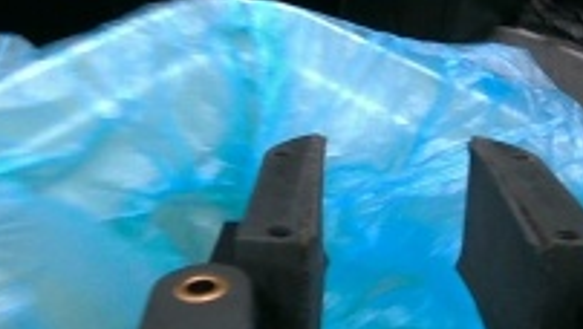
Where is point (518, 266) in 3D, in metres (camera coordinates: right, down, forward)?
(0.029, 0.013, 0.079)

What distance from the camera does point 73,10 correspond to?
1.394 m

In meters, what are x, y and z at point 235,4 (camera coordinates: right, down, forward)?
(-0.019, -0.056, 0.221)

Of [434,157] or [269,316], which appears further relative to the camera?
[434,157]

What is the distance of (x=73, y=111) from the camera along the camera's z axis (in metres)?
0.199

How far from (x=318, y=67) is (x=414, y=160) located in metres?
0.048

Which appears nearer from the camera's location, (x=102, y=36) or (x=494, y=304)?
(x=494, y=304)

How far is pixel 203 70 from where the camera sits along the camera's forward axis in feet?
0.709

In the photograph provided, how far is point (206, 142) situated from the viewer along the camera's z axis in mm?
215

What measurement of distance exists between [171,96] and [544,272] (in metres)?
0.161

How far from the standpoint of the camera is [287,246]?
7.4 cm

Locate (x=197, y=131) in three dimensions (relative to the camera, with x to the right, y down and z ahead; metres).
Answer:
(-0.031, -0.011, 0.215)

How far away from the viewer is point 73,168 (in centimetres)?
19.6

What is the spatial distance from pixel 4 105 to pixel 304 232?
140 mm

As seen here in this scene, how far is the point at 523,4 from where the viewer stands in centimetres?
195.9

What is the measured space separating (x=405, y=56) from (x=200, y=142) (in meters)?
0.074

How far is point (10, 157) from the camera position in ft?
0.614

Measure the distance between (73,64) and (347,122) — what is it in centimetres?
8.7

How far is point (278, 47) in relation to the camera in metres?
0.218

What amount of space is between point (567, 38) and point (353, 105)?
1.953m
